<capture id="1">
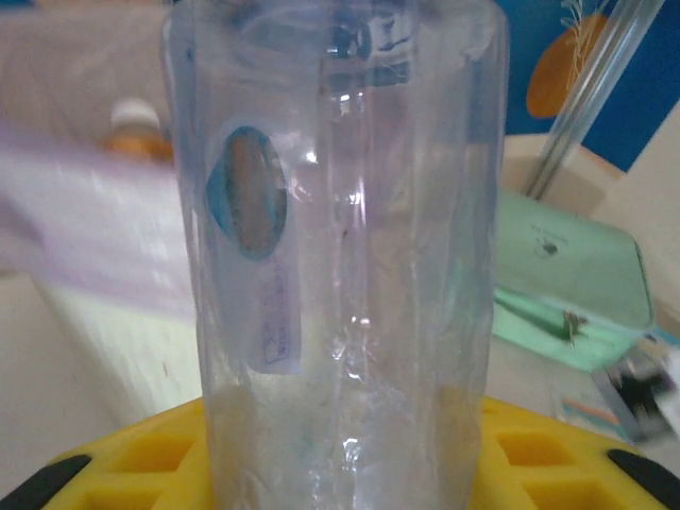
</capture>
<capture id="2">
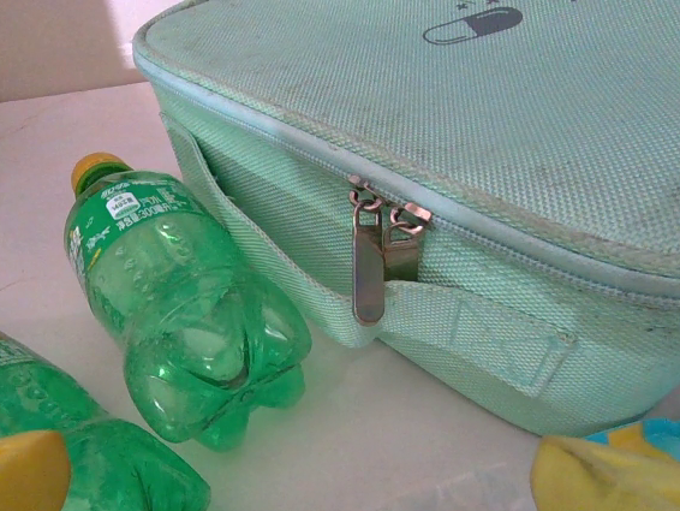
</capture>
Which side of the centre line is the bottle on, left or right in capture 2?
left

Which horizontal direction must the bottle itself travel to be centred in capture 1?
right

